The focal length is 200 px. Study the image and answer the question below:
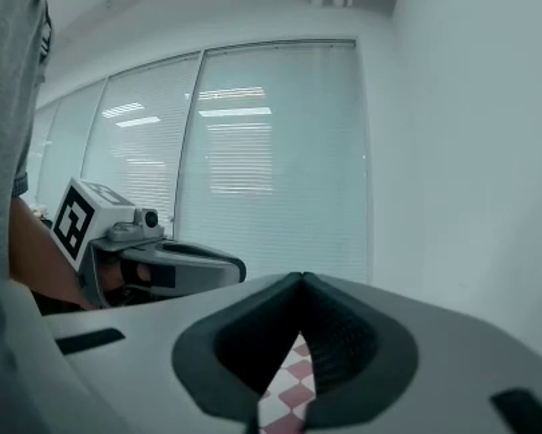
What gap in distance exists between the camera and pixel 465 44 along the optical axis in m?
0.348

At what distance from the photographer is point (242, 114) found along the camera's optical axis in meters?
1.076

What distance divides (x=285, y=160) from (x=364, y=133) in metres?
0.445

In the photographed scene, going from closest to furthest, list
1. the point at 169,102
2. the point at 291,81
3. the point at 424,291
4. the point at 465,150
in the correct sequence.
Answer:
1. the point at 465,150
2. the point at 424,291
3. the point at 291,81
4. the point at 169,102

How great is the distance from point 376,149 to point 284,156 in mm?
482

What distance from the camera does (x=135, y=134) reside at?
4.131 ft

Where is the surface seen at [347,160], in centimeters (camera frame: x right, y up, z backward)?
(38.4, 28.2, -94.9)

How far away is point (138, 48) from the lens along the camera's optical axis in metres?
1.275

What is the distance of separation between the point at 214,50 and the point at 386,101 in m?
1.188

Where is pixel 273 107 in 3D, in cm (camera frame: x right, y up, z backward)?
(0.3, 60.7, -103.4)

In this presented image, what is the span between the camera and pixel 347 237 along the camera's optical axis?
95.7cm

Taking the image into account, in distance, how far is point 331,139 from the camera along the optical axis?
3.169ft

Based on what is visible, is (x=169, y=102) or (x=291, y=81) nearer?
(x=291, y=81)

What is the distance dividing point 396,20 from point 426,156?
0.951 meters

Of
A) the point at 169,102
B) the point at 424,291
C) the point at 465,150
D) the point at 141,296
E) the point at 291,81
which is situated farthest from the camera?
the point at 169,102

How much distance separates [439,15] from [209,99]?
1.315 meters

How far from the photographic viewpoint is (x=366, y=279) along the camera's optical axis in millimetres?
941

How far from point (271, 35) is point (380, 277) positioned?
5.188 feet

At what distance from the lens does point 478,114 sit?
0.399 metres

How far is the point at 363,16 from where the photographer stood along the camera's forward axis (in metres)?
0.856

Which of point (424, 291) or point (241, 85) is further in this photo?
point (241, 85)

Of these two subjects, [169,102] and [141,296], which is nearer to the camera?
[141,296]

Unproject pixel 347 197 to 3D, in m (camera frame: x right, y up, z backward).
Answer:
(0.374, 0.089, -0.953)
